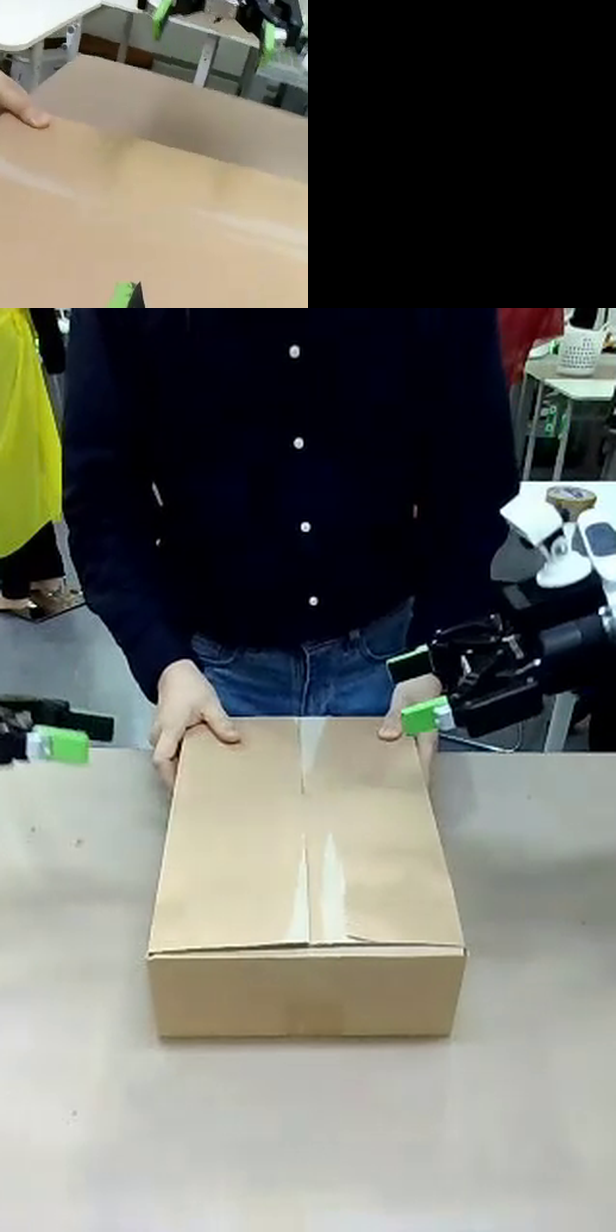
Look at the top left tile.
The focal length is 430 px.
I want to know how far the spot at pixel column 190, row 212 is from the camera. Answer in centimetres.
35.8 centimetres
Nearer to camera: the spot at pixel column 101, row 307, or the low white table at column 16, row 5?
the spot at pixel column 101, row 307
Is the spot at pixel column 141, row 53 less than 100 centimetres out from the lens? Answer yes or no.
no
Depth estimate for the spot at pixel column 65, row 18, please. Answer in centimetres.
110.0 centimetres
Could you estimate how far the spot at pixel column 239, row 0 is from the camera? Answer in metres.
0.367 metres
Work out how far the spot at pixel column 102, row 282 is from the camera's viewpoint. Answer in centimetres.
27.7 centimetres
